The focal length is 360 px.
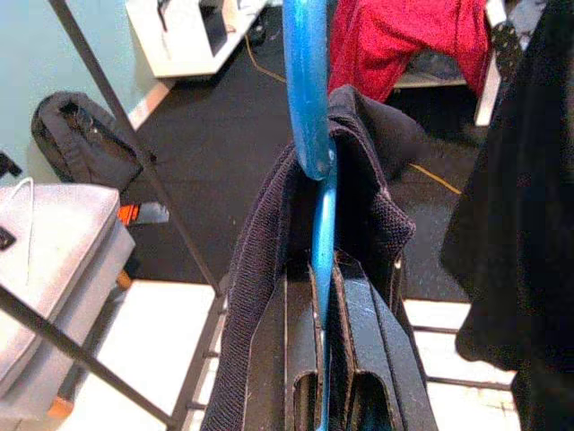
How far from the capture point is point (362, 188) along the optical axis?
0.10 m

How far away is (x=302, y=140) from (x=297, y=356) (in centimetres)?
4.2

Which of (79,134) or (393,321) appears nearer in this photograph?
(393,321)

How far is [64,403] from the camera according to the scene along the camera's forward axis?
2.922ft

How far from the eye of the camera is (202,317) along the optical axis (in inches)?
41.08

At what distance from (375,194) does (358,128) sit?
0.02m

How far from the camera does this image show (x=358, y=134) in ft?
0.32

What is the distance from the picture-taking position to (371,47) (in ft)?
3.71

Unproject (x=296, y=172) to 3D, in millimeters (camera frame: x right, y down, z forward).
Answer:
(3, -9, 89)

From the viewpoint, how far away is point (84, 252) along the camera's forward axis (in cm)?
82.7

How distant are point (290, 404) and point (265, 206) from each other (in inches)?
1.82

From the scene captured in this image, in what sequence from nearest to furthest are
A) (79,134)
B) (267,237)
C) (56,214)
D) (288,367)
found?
(288,367) < (267,237) < (56,214) < (79,134)

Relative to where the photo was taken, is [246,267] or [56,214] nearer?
[246,267]

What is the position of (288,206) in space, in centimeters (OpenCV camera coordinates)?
(0.1, -0.1, 9.3)

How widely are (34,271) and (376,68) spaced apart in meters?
1.08

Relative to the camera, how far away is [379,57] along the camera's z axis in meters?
1.12

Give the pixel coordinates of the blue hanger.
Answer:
(309, 107)

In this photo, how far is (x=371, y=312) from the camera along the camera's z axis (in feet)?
0.25
